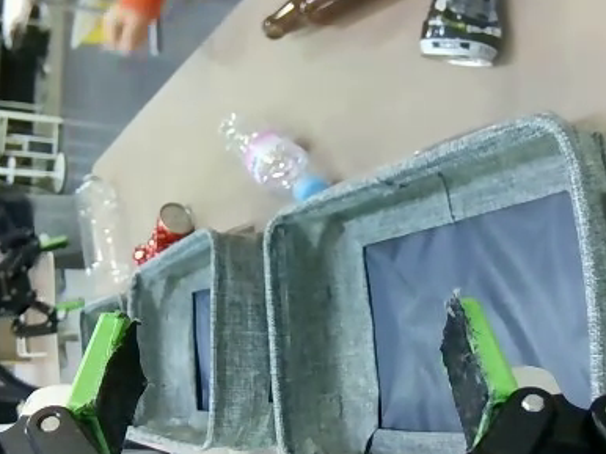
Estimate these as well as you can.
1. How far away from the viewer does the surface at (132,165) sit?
101.8 cm
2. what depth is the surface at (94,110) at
441.9 cm
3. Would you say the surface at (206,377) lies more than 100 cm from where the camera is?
Nope
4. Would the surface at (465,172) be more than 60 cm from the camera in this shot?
Nope
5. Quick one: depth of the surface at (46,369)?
224.5 cm
